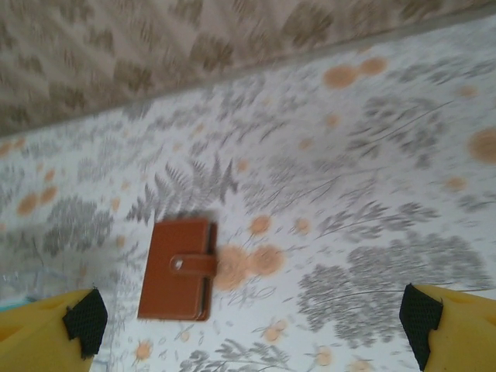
1. Before grasping the holder at (177, 268), should you move the gripper right? Reply YES or NO.
NO
2. Before grasping the snap strap at (191, 266), should you move the gripper right? Reply YES or NO.
NO
3. Along the gripper's pointing direction, how far is the fingertip plane from the holder at (177, 268)? I need it in cm. Digits only.
17.5
4. What's the approach distance from the fingertips to the snap strap at (191, 266)? I need it in cm. Digits only.
17.2
